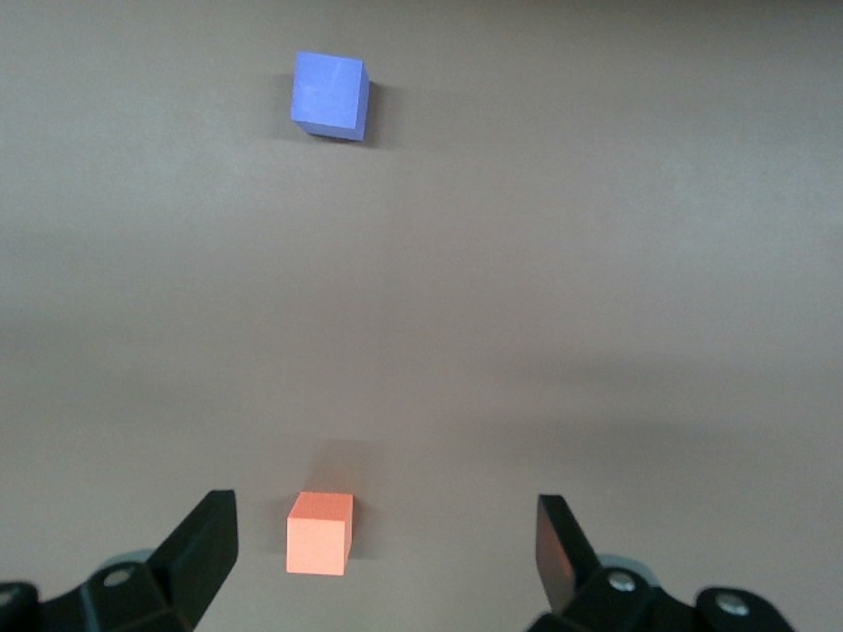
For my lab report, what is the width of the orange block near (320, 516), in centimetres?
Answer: around 6.7 cm
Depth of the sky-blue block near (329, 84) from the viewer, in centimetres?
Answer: around 45.1 cm
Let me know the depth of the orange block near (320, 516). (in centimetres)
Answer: around 53.3 cm
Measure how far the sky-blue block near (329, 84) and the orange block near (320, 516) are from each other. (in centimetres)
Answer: around 42.5 cm
